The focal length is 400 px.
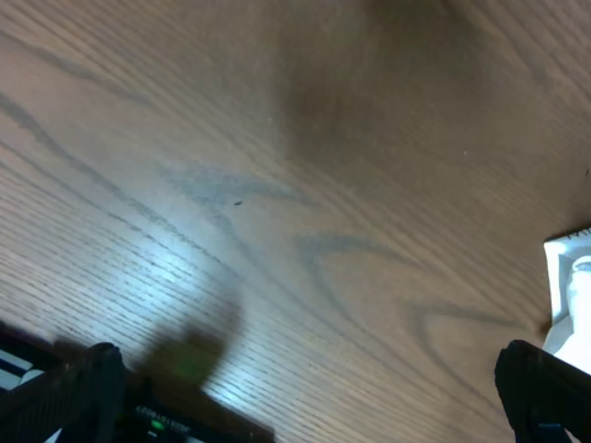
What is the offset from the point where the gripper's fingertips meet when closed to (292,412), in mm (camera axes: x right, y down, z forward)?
(-5, 132, 251)

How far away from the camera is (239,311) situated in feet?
1.079

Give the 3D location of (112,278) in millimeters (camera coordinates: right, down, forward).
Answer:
(-142, 45, 316)

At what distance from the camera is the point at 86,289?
316 mm

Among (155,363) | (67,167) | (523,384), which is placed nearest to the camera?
(523,384)

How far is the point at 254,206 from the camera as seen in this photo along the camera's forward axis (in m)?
0.317

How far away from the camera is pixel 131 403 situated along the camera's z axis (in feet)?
1.020

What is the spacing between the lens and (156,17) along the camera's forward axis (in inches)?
11.48

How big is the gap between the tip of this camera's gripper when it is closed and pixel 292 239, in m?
0.230

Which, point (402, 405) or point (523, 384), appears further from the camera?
point (402, 405)

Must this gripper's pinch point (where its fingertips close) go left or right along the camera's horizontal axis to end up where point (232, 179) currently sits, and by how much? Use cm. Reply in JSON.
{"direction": "left", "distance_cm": 5.2}

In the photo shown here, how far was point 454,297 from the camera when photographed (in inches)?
13.52

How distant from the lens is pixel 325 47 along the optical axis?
304 millimetres

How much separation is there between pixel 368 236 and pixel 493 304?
13.2 cm

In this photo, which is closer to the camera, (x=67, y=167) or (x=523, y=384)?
(x=523, y=384)

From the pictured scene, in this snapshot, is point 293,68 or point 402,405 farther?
point 402,405

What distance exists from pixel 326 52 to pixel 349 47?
1.8cm

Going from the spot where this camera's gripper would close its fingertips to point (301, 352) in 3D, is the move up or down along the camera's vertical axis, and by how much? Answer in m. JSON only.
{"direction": "down", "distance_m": 0.077}

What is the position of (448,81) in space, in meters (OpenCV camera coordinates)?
(0.123, -0.112, 0.315)

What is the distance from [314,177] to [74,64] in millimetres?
193

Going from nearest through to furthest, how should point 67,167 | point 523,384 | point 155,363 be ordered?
point 523,384 < point 67,167 < point 155,363

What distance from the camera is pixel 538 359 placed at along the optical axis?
0.079 meters

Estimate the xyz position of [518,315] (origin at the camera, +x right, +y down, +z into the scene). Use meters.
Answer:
(0.202, 0.085, 0.352)

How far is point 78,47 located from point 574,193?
1.364 feet

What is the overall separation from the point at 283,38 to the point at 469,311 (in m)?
0.276

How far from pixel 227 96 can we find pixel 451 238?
0.216 m

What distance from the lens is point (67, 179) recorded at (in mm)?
303
